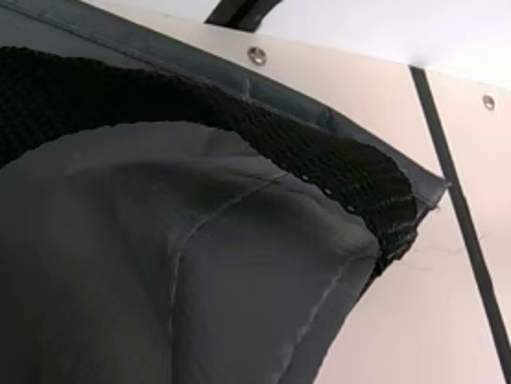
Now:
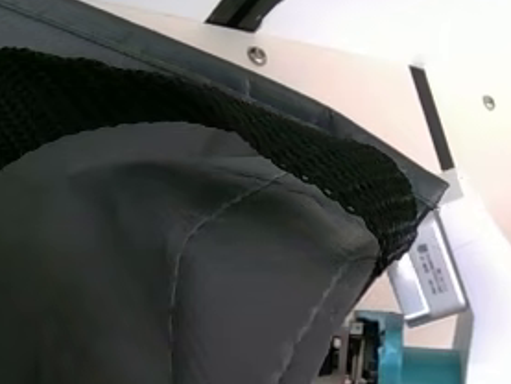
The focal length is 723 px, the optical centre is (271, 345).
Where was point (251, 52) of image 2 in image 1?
[251, 52]
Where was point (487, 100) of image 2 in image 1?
[487, 100]
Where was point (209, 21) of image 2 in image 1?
[209, 21]
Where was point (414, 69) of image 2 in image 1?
[414, 68]
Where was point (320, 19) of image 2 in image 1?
[319, 19]
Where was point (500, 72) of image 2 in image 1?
[500, 73]
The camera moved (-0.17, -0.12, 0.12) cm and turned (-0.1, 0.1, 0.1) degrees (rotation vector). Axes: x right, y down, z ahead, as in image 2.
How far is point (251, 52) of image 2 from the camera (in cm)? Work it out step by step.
Same point in image 1: (251, 52)
Lens distortion: small
With the camera's turn undone = (251, 52) rotated by (0.1, -0.1, -0.1) degrees = (249, 51)
Shift in x = 249 − 251 = -2 px, too small to triangulate
Estimated depth ≈ 47.0 cm
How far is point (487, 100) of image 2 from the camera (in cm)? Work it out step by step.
Same point in image 1: (487, 100)
Lens distortion: small
With the camera's turn undone = (487, 100) rotated by (0.1, -0.1, -0.1) degrees = (485, 98)
Shift in x = 485 − 487 = -2 px, too small to triangulate
Estimated depth ≈ 62.6 cm
